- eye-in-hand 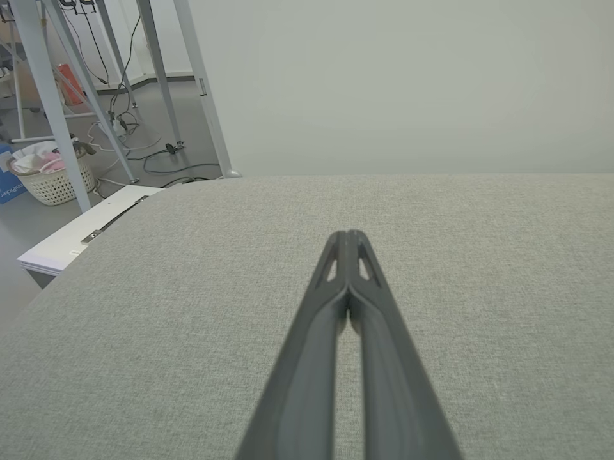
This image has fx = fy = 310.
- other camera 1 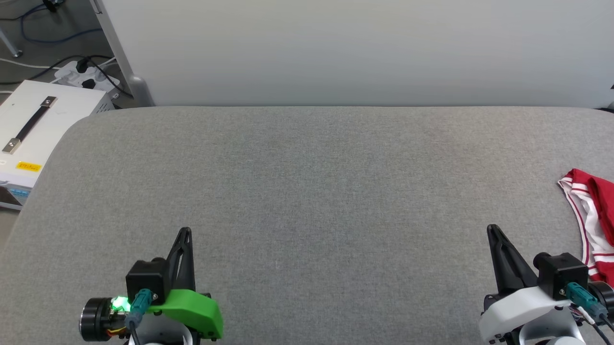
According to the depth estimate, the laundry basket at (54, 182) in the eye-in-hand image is 49 inches from the camera.
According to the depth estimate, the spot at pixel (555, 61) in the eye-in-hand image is 19 inches from the camera.
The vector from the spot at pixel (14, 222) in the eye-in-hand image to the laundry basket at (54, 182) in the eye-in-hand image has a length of 10 inches.
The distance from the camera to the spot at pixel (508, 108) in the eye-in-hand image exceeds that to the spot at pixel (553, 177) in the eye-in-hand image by 6 inches.
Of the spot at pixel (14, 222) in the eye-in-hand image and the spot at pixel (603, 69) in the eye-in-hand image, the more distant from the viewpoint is the spot at pixel (14, 222) in the eye-in-hand image.
